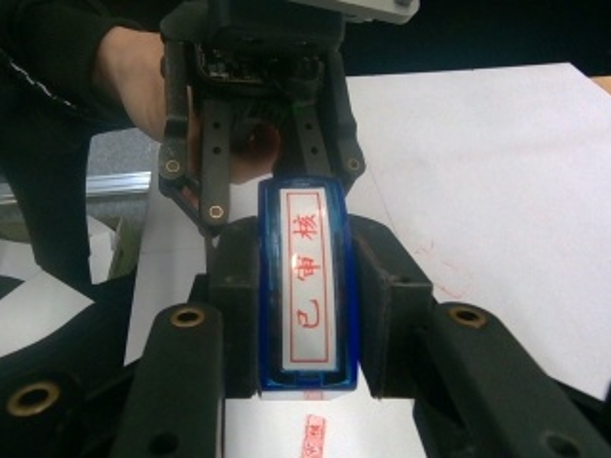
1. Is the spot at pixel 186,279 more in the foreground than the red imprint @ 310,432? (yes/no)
No
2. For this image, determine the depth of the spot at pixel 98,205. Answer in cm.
Approximately 124.2 centimetres
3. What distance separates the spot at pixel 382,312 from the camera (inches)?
Approximately 3.0 inches
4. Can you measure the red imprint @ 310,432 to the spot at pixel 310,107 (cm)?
Approximately 17.2 centimetres
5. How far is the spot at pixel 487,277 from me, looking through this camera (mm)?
Approximately 311 millimetres
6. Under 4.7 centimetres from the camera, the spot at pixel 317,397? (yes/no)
No
